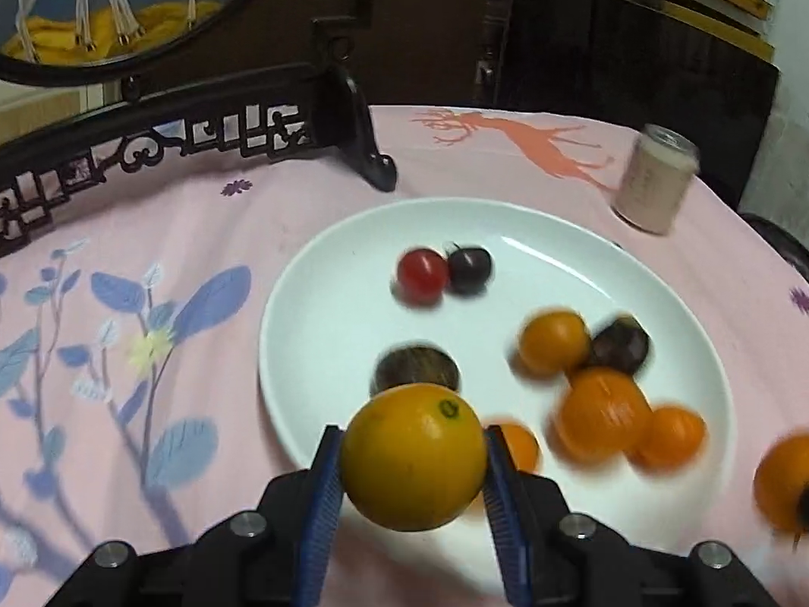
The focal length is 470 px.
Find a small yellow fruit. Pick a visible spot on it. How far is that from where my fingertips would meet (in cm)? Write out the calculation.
Where the fingertips would meet: pixel (409, 440), depth ≈ 13.1 cm
Small yellow fruit: pixel (412, 458), depth ≈ 9.8 cm
Ahead = object depth - fingertip depth = 9.8 - 13.1 = -3.3 cm
Right of the fingertips ≈ 0.1 cm
Down from the fingertips ≈ -0.4 cm
Total distance = √(ahead² + right² + down²) = √((-3.3)² + 0.1² + (-0.4)²) = 3.3 cm
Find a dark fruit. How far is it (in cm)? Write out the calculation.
Pixel: (471, 266)
Edge pixels: (468, 247), (471, 294)
Apparent span = √((471 - 468)² + (294 - 247)²) = 47 px
Actual span ≈ 2.8 cm
Distance from the camera = focal length · actual span / apparent span = 470 · 2.8 / 47 = 28.0 cm
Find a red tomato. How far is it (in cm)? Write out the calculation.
Pixel: (420, 270)
Edge pixels: (422, 248), (422, 304)
Apparent span = 304 - 248 = 56 px
Actual span ≈ 3.2 cm
Distance from the camera = focal length · actual span / apparent span = 470 · 3.2 / 56 = 26.9 cm
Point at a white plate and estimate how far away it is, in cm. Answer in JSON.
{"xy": [332, 314], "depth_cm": 25.1}
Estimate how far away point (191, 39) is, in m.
0.268
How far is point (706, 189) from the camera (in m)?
0.485
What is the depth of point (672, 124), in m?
1.083
